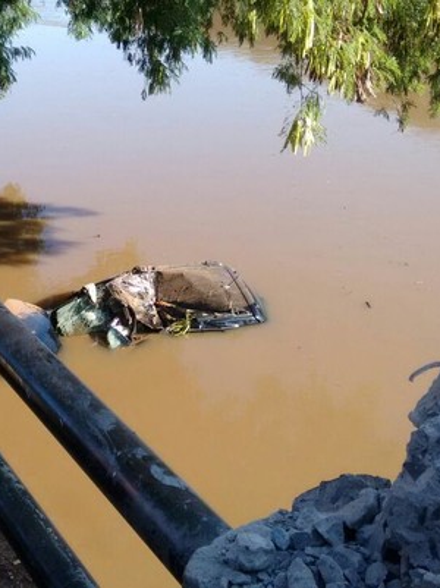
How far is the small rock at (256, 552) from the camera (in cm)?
95.5
